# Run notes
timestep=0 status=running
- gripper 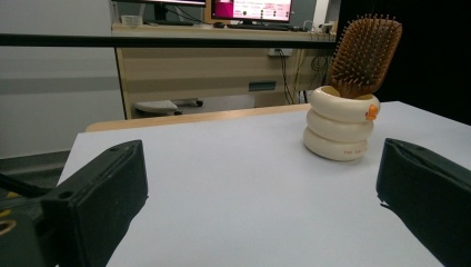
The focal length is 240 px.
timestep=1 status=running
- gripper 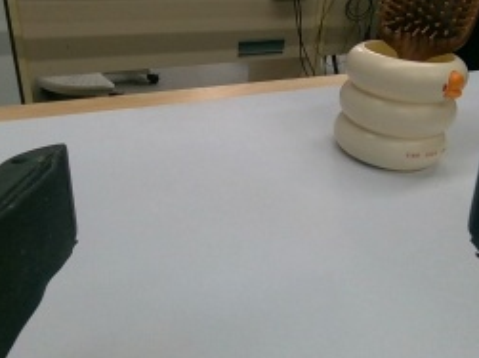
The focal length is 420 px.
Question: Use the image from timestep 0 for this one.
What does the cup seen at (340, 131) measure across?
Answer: 97 millimeters.

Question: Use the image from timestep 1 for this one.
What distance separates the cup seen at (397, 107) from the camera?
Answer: 344 millimeters.

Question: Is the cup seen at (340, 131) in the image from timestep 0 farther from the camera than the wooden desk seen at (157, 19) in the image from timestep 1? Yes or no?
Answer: No.

